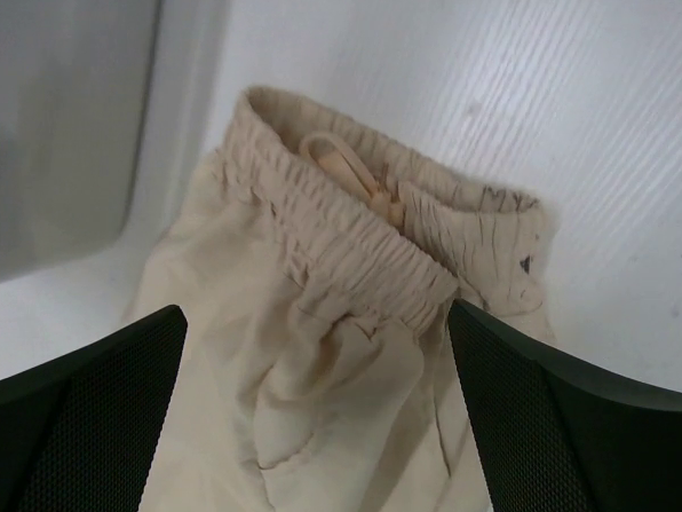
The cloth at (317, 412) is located 7.7 centimeters from the end effector's fingertips.
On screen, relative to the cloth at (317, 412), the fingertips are higher.
